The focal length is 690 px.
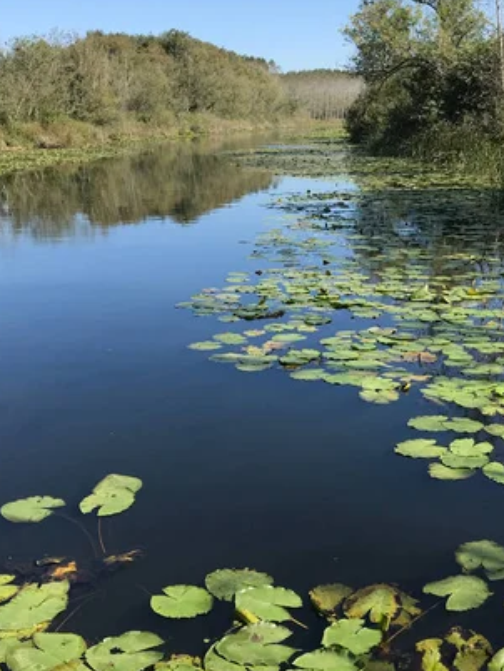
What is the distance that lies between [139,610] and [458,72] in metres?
17.8

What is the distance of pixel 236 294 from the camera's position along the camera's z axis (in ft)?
18.2

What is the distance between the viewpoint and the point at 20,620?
1935 millimetres

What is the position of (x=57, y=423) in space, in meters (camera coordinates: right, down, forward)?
(-0.90, 0.41, 3.29)

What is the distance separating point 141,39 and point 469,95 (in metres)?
54.4

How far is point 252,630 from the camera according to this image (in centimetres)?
183

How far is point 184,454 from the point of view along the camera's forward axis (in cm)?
291

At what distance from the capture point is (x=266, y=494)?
2.57m

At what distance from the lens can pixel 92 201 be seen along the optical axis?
1296cm

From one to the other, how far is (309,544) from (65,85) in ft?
115

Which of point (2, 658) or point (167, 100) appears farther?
point (167, 100)

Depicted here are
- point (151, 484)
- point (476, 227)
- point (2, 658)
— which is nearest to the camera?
point (2, 658)

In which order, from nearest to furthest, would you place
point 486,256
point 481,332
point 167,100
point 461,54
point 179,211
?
point 481,332 → point 486,256 → point 179,211 → point 461,54 → point 167,100

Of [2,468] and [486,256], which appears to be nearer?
[2,468]

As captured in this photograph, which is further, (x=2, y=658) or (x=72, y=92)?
(x=72, y=92)

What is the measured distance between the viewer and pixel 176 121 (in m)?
48.3

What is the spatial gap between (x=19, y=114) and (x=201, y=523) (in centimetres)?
3002

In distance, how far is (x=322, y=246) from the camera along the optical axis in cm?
744

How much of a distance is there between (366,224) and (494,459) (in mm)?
6471

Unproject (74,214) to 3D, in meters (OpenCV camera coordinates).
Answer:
(-2.85, -1.95, 11.28)

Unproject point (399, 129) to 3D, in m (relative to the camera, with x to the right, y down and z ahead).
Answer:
(4.46, -6.23, 20.44)

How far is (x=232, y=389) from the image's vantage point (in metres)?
3.57

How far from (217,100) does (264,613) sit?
59810 mm
